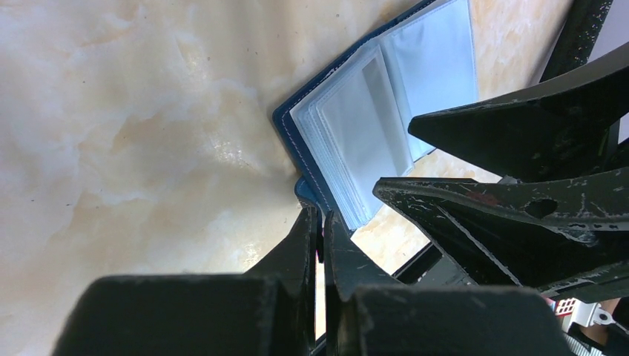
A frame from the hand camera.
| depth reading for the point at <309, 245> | 99 millimeters. |
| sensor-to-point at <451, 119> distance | 172 millimeters. |
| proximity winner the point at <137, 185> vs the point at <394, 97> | The point at <137, 185>. |
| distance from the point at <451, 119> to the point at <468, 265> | 76 millimeters. |
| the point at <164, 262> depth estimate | 141 millimeters. |
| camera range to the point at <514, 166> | 174 millimeters. |
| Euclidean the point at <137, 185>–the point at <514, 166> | 185 millimeters. |
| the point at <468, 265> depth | 154 millimeters. |
